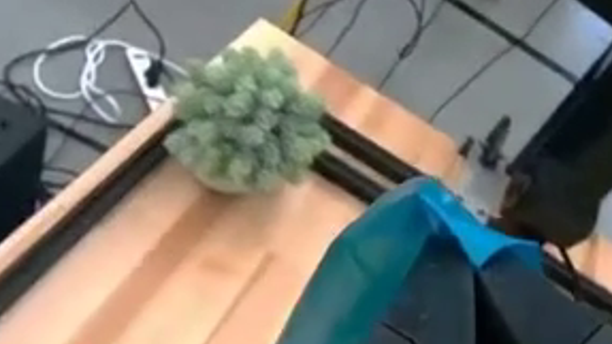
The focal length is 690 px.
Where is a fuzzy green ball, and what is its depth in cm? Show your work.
Position in the image: (244, 114)
Edge pixels: (189, 66), (301, 178)
Apparent size = √((301 - 189)² + (178 - 66)²) = 158 px
True size ≈ 14.7 cm
Distance from the camera = focal length × true size / apparent size = 690 × 14.7 / 158 = 64.2 cm
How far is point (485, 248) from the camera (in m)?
0.10
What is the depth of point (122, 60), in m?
1.82
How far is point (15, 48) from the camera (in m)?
1.70
